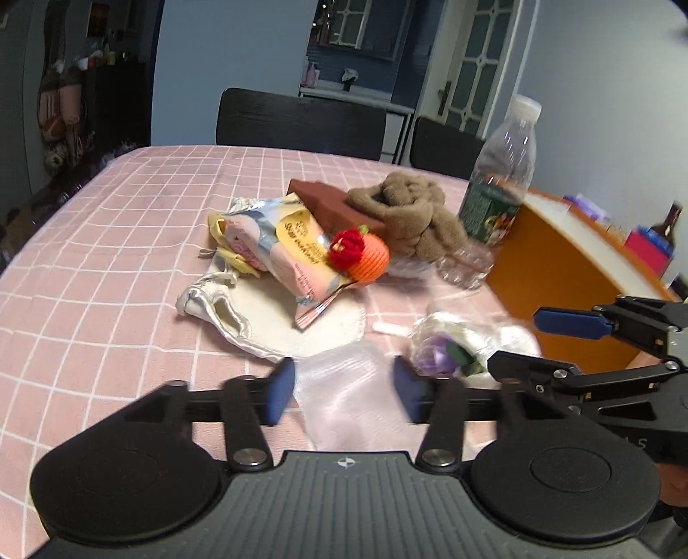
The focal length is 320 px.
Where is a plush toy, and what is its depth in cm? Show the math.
Position in the image: (357, 253)
Opposite edges: (334, 237), (386, 268)
Apparent size = √((386 − 334)² + (268 − 237)²) = 61 px
Actual size ≈ 5.4 cm
Depth = focal length × actual size ÷ apparent size = 320 × 5.4 ÷ 61 = 28.3 cm
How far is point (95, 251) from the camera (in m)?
0.28
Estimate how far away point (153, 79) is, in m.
1.38
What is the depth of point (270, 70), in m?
1.54
